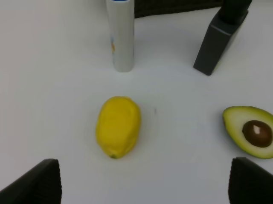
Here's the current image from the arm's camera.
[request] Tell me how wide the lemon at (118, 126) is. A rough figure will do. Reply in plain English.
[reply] 5cm wide.
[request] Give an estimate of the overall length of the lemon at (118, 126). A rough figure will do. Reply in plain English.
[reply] My estimate is 8cm.
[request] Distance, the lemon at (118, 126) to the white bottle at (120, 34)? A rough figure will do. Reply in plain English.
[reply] Estimated: 12cm.
